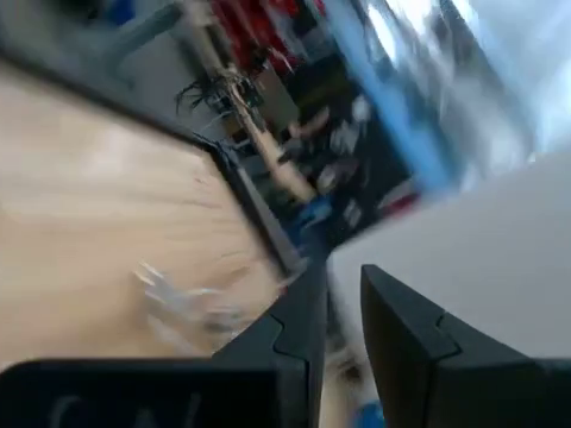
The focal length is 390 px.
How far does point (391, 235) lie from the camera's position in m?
0.28

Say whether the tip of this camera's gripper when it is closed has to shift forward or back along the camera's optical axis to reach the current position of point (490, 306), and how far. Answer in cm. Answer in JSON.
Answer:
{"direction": "forward", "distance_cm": 12.7}

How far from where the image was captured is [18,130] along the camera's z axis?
35.8cm

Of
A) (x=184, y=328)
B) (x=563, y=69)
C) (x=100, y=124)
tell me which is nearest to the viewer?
(x=184, y=328)

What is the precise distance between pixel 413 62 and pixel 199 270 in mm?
4156

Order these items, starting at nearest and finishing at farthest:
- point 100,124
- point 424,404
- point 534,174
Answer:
point 424,404 → point 534,174 → point 100,124

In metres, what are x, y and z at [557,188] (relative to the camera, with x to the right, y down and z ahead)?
(0.182, -0.017, 0.245)

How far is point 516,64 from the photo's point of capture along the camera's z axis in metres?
3.53

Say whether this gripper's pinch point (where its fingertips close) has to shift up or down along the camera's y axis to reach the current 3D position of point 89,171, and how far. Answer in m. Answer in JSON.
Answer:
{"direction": "up", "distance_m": 0.065}

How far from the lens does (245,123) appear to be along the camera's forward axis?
2.12 metres

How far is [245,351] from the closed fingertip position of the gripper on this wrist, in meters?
0.05

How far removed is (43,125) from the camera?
15.48 inches

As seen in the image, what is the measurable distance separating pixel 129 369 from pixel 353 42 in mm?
4637

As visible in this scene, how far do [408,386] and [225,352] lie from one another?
0.111 ft

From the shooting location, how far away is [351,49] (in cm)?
419.7

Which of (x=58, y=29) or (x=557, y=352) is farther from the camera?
(x=58, y=29)

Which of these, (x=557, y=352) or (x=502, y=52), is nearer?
(x=557, y=352)

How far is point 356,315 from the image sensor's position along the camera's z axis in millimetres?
261

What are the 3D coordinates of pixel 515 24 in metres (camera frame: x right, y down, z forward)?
(2.166, -1.787, 3.473)

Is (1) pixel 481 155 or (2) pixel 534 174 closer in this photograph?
(2) pixel 534 174

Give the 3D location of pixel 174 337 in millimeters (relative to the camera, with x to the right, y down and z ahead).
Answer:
(-107, 120, 380)

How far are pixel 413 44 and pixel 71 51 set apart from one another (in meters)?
3.20

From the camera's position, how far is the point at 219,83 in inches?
89.92

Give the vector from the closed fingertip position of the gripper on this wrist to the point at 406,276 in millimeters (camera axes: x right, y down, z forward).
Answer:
(66, 23, 152)

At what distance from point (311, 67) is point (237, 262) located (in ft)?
13.11

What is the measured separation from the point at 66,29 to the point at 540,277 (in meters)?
3.08

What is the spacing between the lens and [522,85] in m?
3.50
